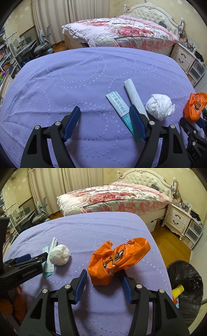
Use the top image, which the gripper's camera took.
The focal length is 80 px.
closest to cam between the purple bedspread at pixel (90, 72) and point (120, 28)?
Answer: purple bedspread at pixel (90, 72)
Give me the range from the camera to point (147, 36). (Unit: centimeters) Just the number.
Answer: 47.3
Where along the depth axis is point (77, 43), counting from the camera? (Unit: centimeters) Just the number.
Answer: 54.7
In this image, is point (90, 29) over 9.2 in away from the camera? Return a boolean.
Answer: true
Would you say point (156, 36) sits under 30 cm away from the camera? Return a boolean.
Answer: false
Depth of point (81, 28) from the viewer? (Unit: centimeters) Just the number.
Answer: 48.5
